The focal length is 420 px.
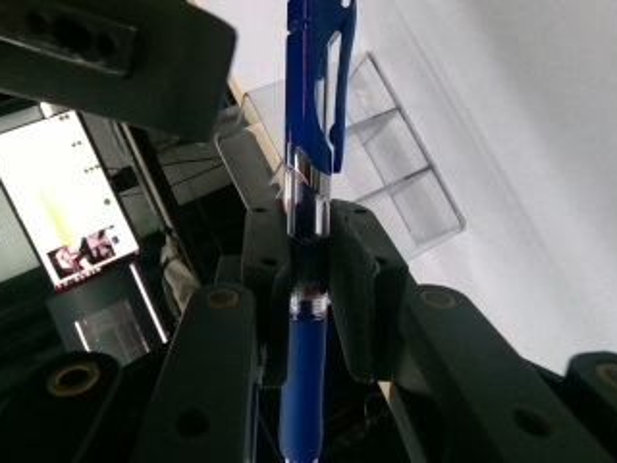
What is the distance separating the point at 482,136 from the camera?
21.2 centimetres

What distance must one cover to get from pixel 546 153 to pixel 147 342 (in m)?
1.343

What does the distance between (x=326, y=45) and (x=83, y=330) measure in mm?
1428

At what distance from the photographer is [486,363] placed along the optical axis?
61mm

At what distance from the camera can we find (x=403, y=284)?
81 mm

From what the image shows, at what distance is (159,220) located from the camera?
1154mm

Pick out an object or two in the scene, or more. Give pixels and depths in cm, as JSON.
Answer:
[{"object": "lit screen", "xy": [58, 207], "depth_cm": 128.1}, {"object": "holder", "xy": [392, 164], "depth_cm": 28.7}, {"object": "pen", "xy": [313, 95], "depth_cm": 8.7}]

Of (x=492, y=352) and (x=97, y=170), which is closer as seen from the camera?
(x=492, y=352)

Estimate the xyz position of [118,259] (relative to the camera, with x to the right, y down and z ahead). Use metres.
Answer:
(-0.623, 0.092, 1.325)

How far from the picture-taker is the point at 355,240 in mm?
89

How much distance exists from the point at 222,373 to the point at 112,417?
0.052ft

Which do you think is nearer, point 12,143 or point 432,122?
point 432,122

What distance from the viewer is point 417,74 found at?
23.3 centimetres

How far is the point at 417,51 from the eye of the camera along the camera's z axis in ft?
0.742

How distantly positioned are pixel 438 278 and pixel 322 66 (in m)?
0.238

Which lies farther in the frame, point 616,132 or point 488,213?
point 488,213

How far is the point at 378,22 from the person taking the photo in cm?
24.2

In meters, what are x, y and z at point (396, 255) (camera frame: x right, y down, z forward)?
(0.017, 0.005, 0.084)
